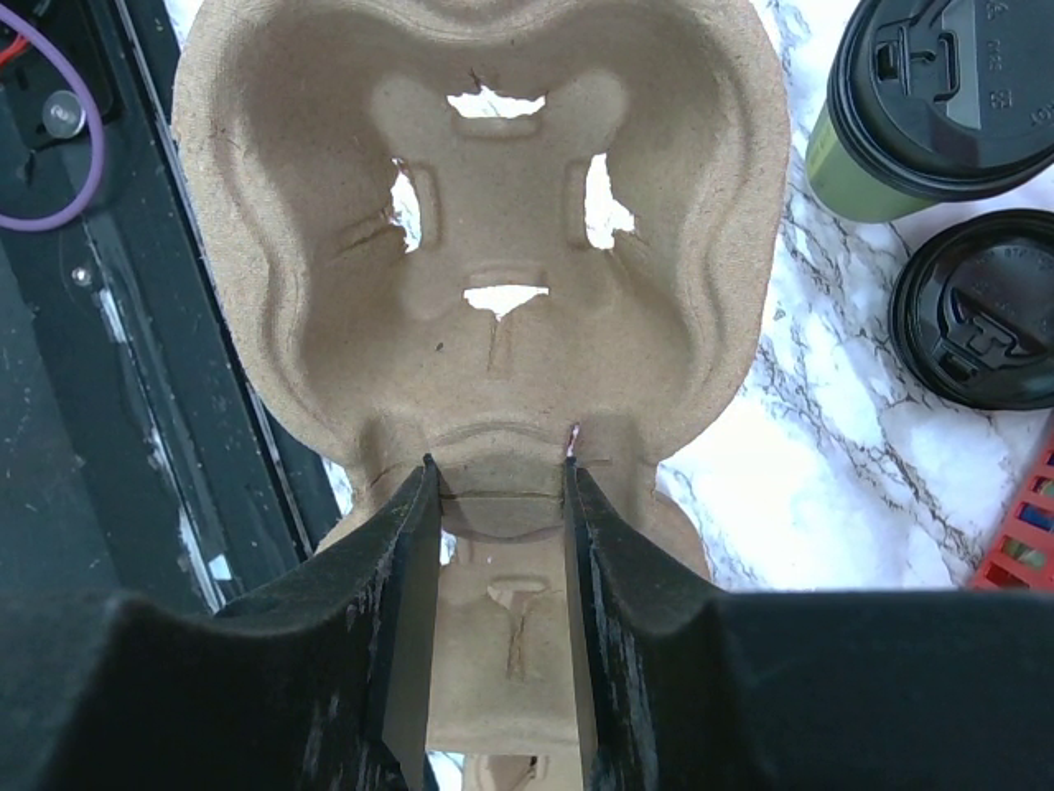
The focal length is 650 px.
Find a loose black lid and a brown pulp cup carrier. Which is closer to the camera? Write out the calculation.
Loose black lid: at (987, 307), depth ≈ 30.4 cm
Brown pulp cup carrier: at (476, 213), depth ≈ 15.4 cm
Depths: 15.4 < 30.4
Closer to the camera: brown pulp cup carrier
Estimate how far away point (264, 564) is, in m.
0.399
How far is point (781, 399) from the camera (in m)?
0.346
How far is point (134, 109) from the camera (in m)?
0.405
